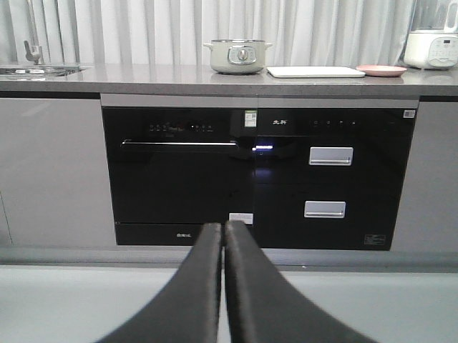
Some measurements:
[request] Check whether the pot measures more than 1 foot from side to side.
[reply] No
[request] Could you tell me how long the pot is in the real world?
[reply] 0.8 feet
